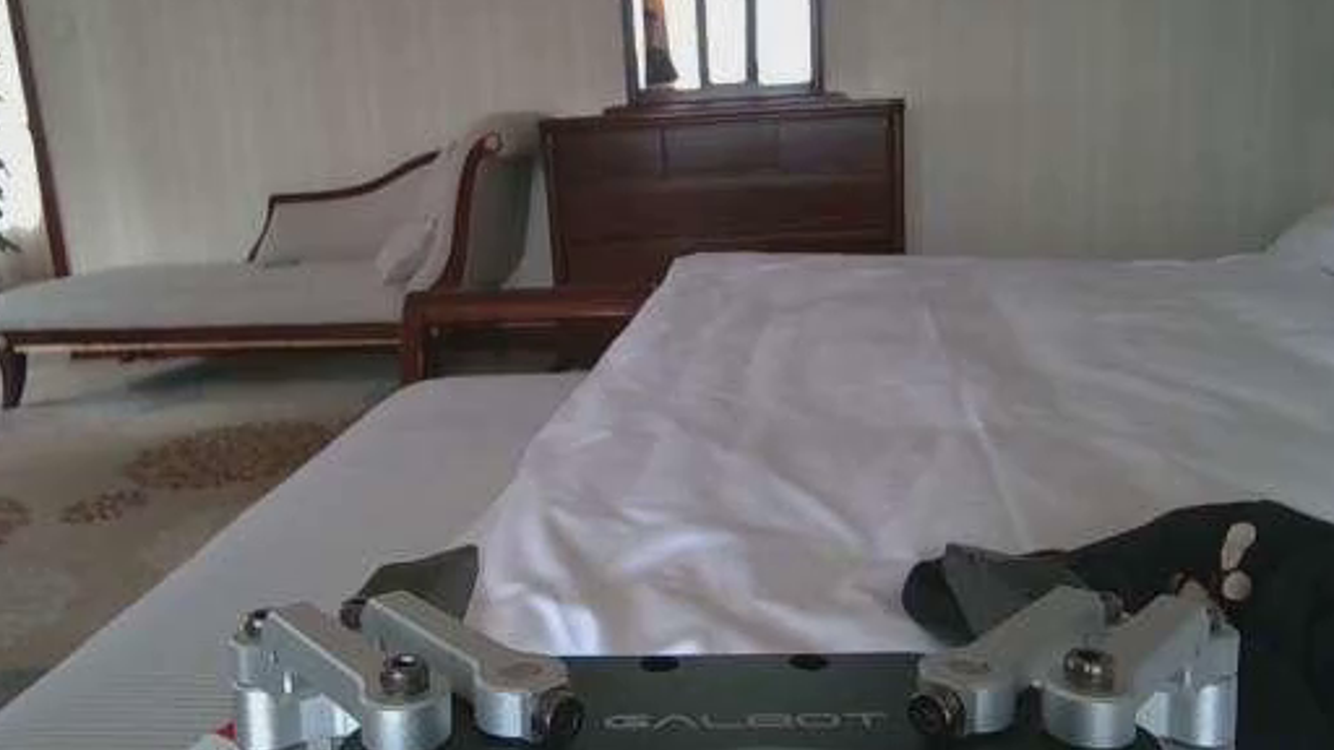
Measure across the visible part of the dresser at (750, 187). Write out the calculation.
Physical size ≈ 111.5 cm
Endpoints: (551, 201), (899, 177)
Size in the image = √((899 − 551)² + (201 − 177)²) = 349 px
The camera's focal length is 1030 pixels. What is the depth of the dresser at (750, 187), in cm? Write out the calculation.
Distance from the camera = focal length × physical size ÷ size in the image = 1030 × 111.5 ÷ 349 = 329.1 cm
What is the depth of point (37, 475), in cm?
278.6
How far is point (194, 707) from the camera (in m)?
0.86
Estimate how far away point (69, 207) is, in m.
4.06
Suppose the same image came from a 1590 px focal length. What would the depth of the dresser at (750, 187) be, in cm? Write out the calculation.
Distance from the camera = focal length × physical size ÷ size in the image = 1590 × 111.5 ÷ 349 = 508.0 cm
